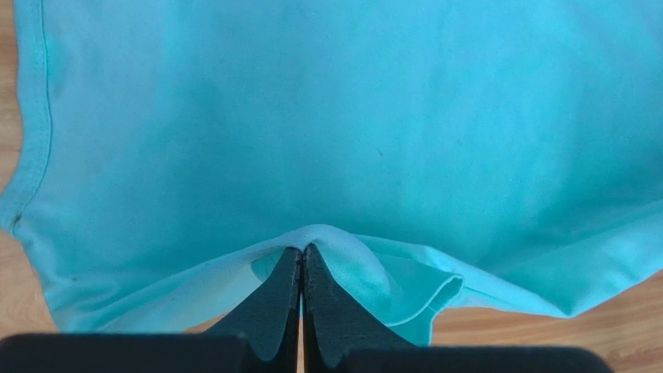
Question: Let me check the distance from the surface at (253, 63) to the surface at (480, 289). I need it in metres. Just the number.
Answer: 0.226

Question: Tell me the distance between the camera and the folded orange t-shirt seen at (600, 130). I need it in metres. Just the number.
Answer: Not in view.

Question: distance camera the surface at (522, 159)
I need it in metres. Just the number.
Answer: 0.362

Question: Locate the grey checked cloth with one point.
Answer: Not in view.

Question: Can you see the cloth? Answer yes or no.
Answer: Yes.

